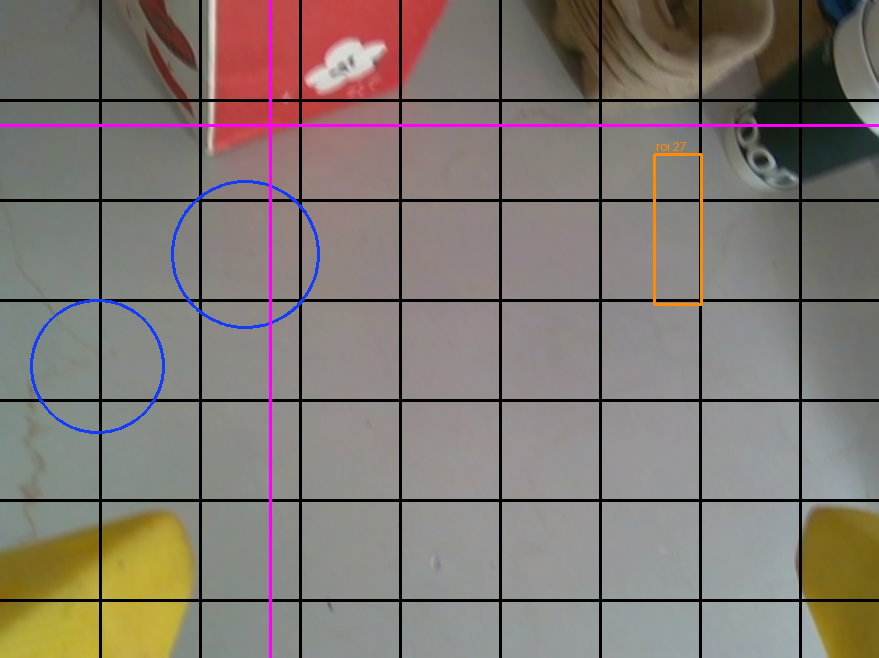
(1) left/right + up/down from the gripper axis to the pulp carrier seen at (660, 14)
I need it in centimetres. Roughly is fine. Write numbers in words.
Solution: right by ten centimetres / up by eight centimetres
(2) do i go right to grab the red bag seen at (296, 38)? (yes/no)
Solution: no
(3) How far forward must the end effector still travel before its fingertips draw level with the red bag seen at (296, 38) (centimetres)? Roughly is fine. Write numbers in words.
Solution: seventeen centimetres
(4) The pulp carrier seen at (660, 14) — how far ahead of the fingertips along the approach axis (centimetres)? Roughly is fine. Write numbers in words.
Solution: thirty-two centimetres
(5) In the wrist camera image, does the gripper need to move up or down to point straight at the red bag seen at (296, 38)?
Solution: up
